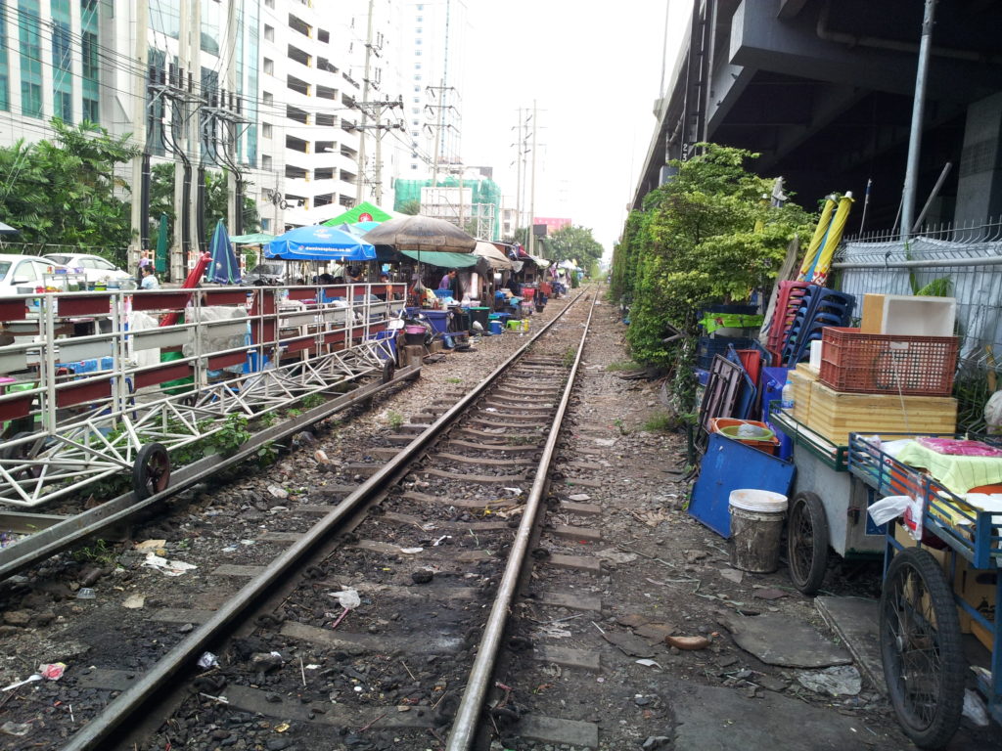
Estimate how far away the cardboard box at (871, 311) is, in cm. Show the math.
Endpoints: (875, 293), (870, 333)
True span ≈ 28.1 cm
Span in pixels = √((875 - 870)² + (333 - 293)²) = 40 px
Focal length ≈ 780 px
Distance from the camera = focal length × true span / span in pixels = 780 × 28.1 / 40 = 548.0 cm
